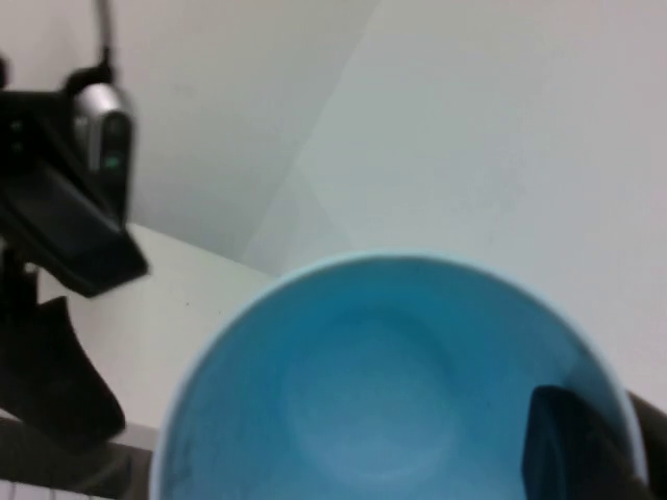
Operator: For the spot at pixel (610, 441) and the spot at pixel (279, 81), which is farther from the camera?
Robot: the spot at pixel (279, 81)
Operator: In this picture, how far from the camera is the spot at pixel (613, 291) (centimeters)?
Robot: ~72.6 cm
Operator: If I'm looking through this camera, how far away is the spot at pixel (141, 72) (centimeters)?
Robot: ~79.2 cm
